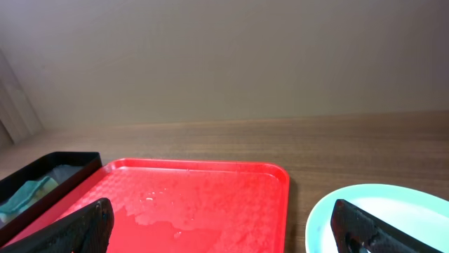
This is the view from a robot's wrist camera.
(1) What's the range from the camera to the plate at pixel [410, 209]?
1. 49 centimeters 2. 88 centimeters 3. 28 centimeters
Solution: 3
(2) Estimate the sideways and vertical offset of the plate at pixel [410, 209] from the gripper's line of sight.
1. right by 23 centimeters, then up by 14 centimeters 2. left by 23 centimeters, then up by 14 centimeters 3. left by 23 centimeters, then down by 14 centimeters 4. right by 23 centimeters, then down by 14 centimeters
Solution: 4
